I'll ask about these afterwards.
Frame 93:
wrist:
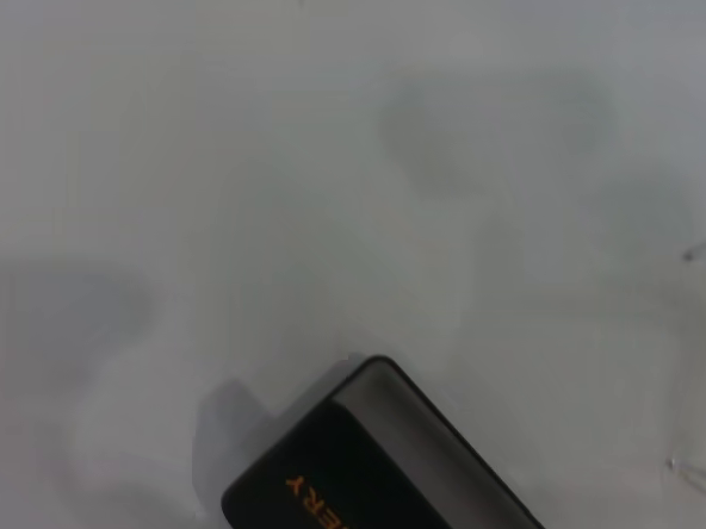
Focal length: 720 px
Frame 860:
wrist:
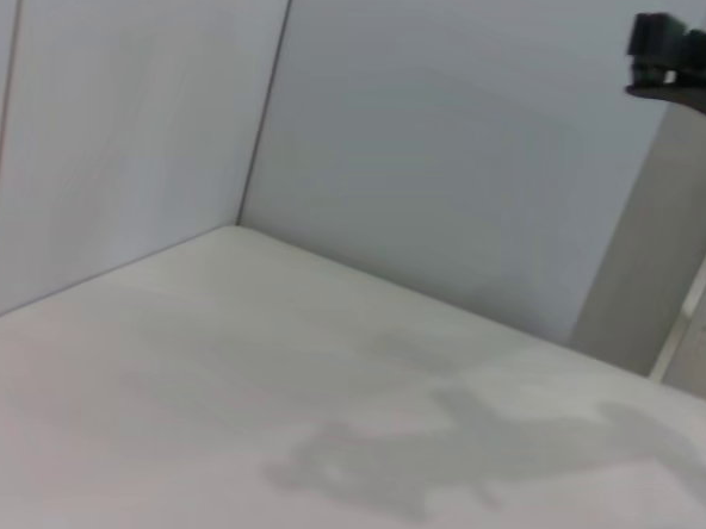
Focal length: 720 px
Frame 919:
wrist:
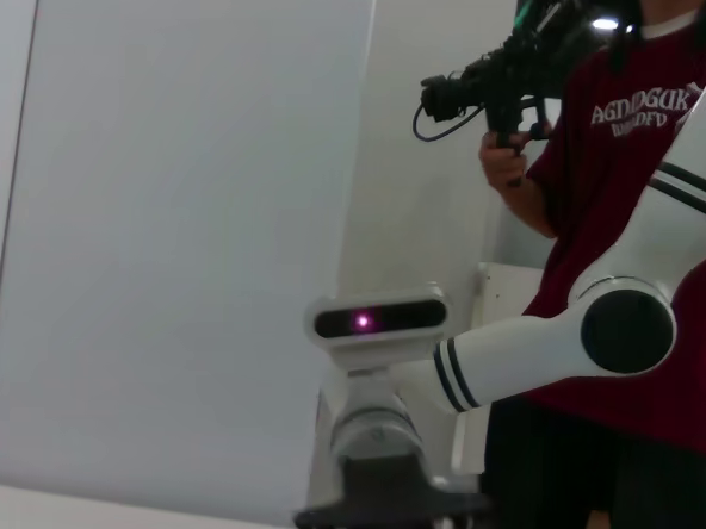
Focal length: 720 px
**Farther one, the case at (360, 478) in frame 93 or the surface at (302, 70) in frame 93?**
the surface at (302, 70) in frame 93

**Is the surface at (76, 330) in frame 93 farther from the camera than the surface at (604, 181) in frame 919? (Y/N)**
N

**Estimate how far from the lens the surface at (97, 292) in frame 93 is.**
approx. 0.288 m

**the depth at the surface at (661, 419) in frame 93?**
approx. 0.311 m

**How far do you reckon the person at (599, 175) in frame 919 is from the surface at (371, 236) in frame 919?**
approx. 0.869 m

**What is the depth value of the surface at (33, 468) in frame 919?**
approx. 0.846 m

